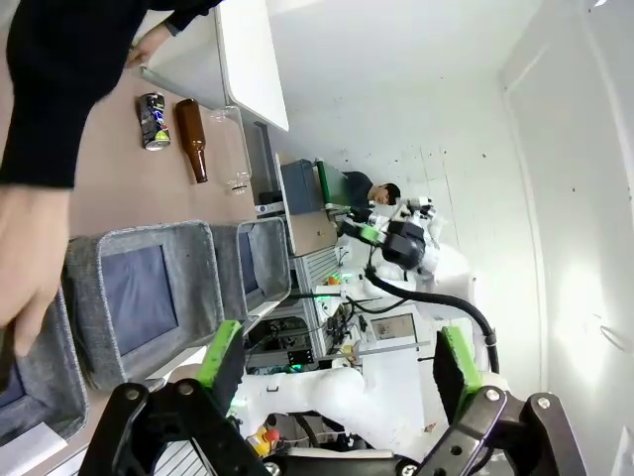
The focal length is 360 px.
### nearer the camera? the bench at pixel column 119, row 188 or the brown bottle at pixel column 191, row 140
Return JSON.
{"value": "bench"}

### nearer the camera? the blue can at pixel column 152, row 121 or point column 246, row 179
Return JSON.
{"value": "blue can at pixel column 152, row 121"}

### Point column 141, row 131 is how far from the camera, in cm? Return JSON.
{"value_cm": 62.5}

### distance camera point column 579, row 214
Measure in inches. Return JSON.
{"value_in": 84.3}

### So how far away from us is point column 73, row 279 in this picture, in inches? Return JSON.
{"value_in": 15.1}

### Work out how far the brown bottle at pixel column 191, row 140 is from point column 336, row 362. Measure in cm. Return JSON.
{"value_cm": 159.5}

